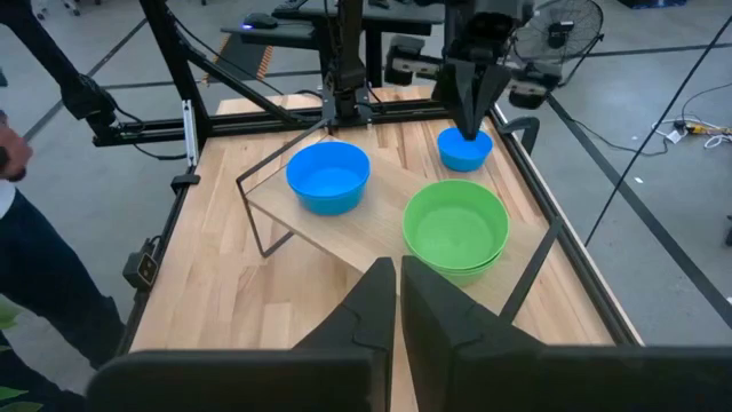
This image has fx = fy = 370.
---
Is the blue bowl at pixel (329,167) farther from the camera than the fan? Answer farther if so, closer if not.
closer
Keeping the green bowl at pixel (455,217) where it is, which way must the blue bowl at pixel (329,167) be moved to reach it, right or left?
right
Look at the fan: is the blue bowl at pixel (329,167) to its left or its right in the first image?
left
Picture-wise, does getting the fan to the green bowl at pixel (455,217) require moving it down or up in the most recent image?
down
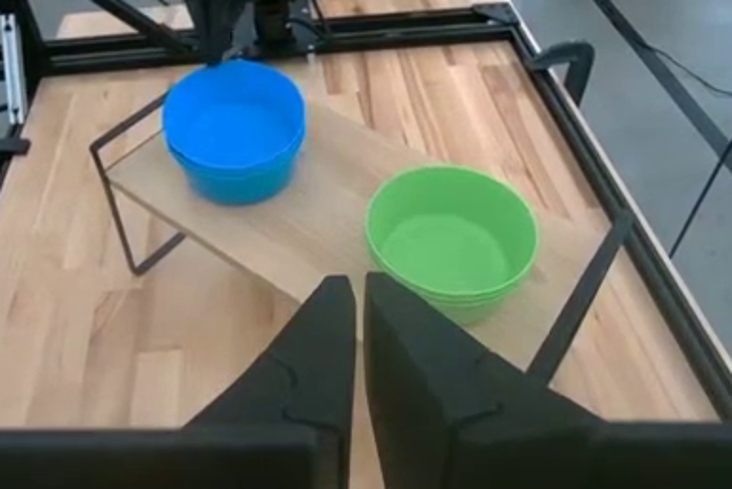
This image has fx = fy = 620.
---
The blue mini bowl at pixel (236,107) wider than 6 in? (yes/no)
no
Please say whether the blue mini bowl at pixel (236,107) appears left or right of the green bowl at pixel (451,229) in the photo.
left
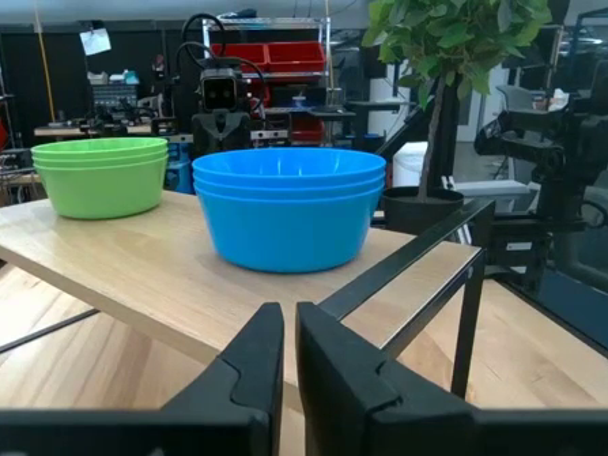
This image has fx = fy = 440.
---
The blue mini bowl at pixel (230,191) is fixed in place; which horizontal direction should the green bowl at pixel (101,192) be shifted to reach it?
right
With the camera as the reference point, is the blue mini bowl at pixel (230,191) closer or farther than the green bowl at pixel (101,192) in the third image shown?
closer
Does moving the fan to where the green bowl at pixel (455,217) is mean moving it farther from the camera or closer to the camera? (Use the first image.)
closer
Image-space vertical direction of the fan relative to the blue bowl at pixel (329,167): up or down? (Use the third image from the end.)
up
